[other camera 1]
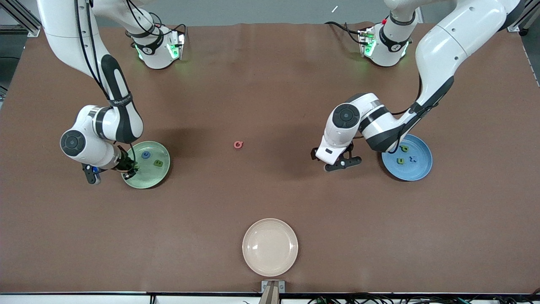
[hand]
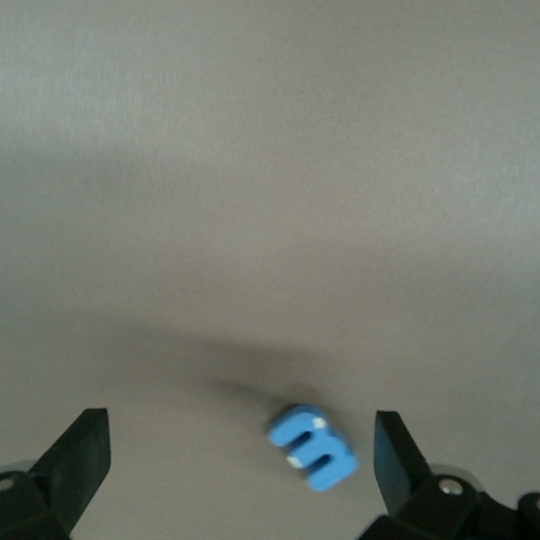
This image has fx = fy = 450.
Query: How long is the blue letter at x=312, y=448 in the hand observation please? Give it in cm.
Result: The physical length of the blue letter at x=312, y=448 in the hand observation comes to roughly 3.9 cm.
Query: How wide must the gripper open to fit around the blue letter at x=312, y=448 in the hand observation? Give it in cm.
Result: Measured across, the blue letter at x=312, y=448 in the hand observation comes to 2.4 cm.
